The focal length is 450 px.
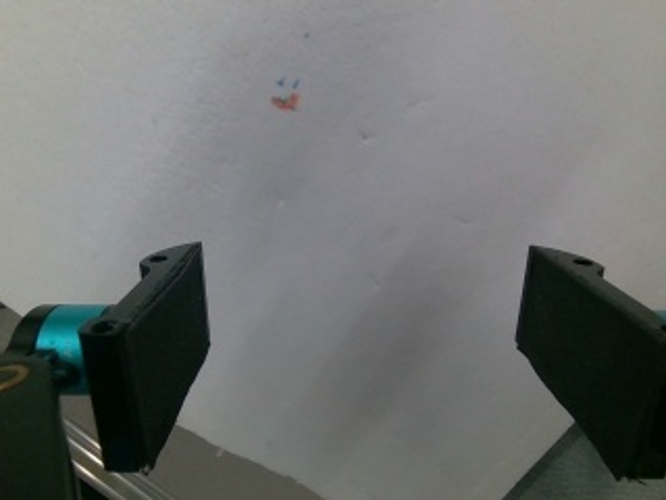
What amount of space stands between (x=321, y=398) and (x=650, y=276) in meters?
0.122

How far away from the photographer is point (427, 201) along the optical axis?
0.511 ft

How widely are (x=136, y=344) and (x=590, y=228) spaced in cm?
14.2

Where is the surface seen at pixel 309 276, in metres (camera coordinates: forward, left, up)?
(0.168, 0.009, -0.010)

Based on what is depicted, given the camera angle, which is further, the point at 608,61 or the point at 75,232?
the point at 75,232

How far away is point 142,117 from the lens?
6.45 inches

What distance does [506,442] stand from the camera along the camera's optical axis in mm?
169

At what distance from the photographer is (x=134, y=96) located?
16.3cm

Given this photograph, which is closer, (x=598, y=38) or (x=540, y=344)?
(x=540, y=344)

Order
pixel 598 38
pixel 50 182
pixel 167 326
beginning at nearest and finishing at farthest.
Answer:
1. pixel 167 326
2. pixel 598 38
3. pixel 50 182

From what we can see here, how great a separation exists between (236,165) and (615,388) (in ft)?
0.429

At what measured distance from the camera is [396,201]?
0.516ft

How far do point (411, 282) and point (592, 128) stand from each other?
76mm

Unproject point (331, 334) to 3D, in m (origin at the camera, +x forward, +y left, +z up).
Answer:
(0.171, 0.001, -0.032)

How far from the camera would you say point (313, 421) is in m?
0.180

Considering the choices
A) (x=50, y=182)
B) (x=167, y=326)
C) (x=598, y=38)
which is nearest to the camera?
(x=167, y=326)

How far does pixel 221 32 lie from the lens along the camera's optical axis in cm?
15.3

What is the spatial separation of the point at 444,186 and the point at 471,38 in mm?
47

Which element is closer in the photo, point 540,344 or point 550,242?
point 540,344

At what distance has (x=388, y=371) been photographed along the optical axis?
17.1cm

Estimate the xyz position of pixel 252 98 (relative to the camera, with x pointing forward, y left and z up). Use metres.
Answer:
(0.157, 0.028, 0.053)

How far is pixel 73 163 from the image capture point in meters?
0.172

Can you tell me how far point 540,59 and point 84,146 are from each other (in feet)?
0.537
